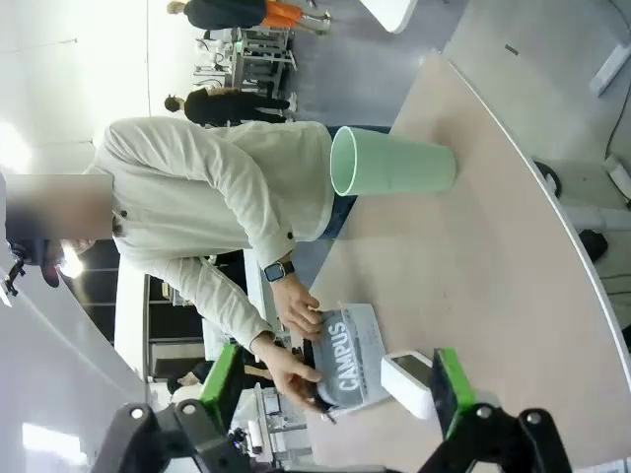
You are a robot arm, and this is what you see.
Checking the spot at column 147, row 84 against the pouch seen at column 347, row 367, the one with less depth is the pouch seen at column 347, row 367.
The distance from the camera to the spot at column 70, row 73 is 4.0 metres.
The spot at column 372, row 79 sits 2.4 metres from the camera.
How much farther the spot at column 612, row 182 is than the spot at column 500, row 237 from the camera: 0.5 metres.
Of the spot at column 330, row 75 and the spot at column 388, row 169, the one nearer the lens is the spot at column 388, row 169.
